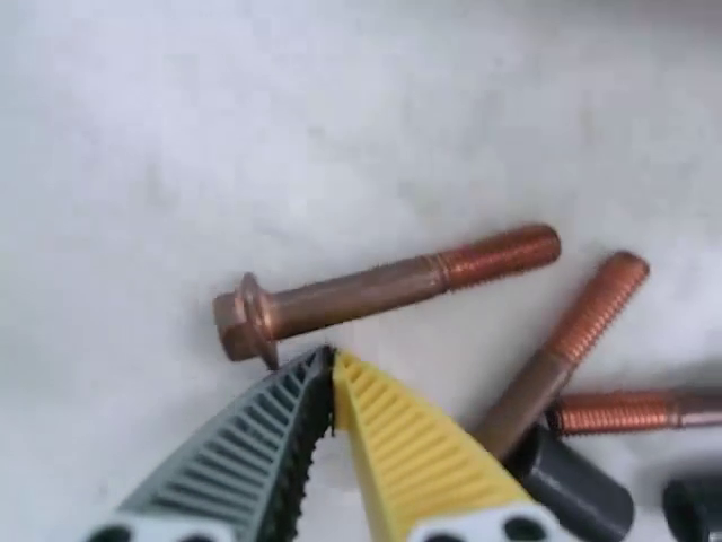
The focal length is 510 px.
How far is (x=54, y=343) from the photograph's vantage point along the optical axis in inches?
5.23

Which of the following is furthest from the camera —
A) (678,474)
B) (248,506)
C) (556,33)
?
(678,474)

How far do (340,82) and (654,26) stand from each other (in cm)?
7.6

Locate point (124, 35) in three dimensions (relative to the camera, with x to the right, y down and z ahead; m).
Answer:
(-0.055, -0.055, 0.118)

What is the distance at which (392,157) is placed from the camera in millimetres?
126

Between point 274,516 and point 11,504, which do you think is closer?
point 274,516

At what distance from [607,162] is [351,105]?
0.065 meters

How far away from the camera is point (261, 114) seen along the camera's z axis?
0.403ft

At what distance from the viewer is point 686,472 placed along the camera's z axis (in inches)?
5.75

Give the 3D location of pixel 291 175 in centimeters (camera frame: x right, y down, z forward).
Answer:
(-1.7, -2.4, 12.6)

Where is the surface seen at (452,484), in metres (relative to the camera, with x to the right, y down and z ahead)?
(0.016, 0.036, 0.087)

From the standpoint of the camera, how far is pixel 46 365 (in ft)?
0.440

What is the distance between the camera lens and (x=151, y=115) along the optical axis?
12.2 cm

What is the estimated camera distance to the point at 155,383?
136 mm

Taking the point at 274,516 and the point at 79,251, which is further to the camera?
the point at 79,251

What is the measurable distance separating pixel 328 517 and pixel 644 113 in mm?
136

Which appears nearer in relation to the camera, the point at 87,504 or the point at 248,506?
the point at 248,506

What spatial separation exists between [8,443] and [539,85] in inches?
6.58

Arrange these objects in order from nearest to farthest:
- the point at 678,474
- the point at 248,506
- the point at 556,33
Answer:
the point at 248,506 < the point at 556,33 < the point at 678,474

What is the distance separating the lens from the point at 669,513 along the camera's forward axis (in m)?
0.148

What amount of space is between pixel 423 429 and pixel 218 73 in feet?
0.305

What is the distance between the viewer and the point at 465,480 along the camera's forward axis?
3.46 inches

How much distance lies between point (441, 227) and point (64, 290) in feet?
0.320
